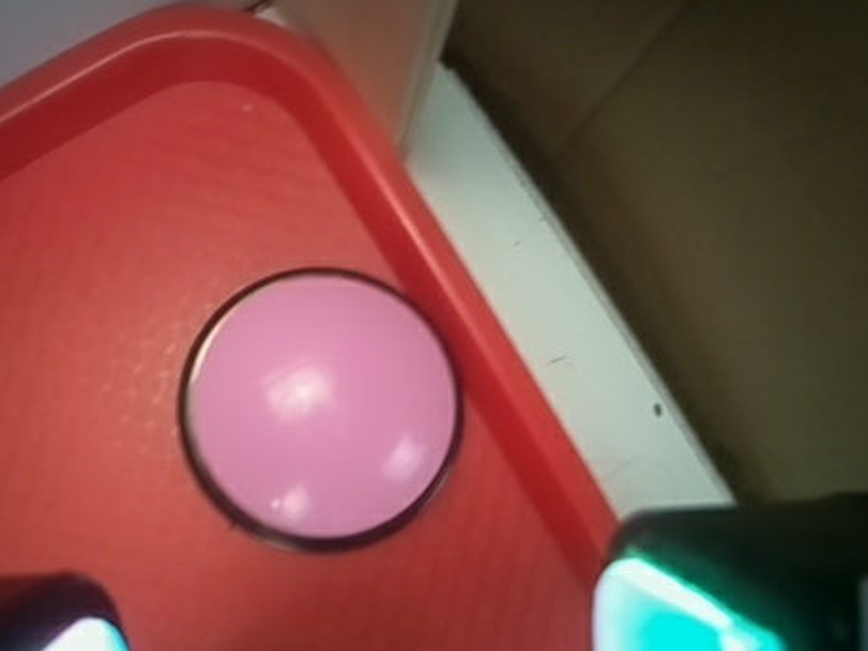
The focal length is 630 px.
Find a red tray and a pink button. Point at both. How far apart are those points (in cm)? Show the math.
Red tray: at (54, 240), depth ≈ 19.7 cm
Pink button: at (320, 395), depth ≈ 16.8 cm
Difference in the image plane ≈ 10.1 cm
Depth difference = 19.7 - 16.8 = 2.9 cm
Total distance = √(difference in the image plane² + depth difference²) = √(10.1² + 2.9²) = 10.5 cm
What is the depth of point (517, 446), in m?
0.198
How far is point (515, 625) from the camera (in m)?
0.203
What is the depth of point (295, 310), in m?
0.170
